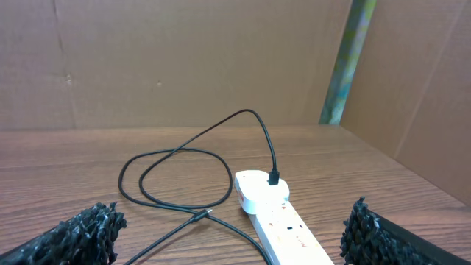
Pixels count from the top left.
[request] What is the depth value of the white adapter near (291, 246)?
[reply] 280 millimetres.
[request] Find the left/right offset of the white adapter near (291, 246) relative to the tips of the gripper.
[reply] 68 millimetres to the right.
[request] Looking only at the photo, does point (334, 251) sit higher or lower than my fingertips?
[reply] Lower.
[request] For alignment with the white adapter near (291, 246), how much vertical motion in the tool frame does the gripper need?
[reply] 168 millimetres down.
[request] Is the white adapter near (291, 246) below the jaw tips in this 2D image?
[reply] Yes.
